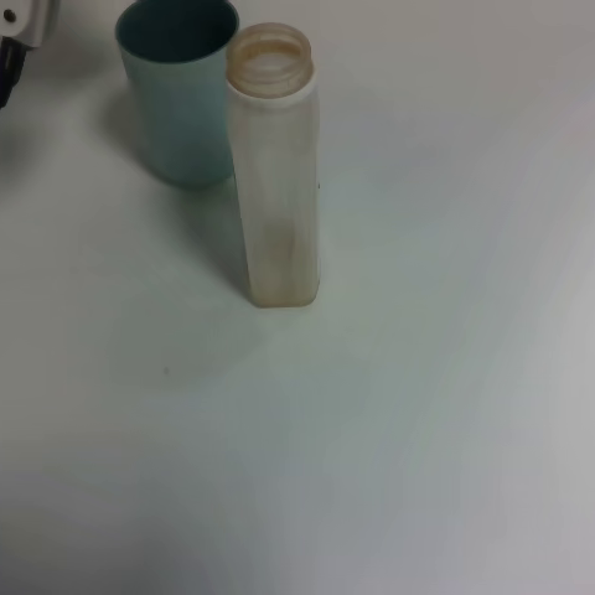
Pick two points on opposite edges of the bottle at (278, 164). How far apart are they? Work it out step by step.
Physical size ~ 3.9 cm
Opposite edges: (233, 165), (317, 164)
Size in pixels = sqrt((317 - 233)**2 + (165 - 164)**2) = 84 px
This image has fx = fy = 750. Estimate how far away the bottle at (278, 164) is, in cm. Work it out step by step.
Depth = focal length * physical size / size in pixels = 750 * 3.9 / 84 = 34.8 cm
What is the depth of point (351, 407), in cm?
37.1
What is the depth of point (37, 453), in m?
0.357
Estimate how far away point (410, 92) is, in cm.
52.6
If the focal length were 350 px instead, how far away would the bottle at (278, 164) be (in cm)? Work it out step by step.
Depth = focal length * physical size / size in pixels = 350 * 3.9 / 84 = 16.2 cm
